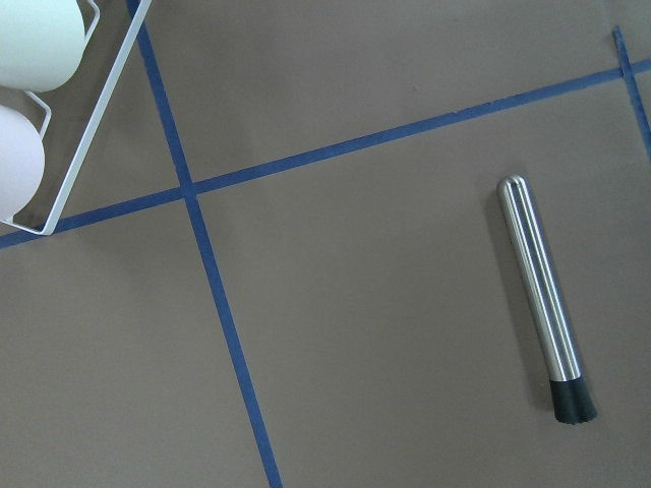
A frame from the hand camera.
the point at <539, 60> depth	16 inches
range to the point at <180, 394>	15 inches
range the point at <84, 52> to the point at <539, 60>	15 inches
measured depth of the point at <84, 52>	15 inches
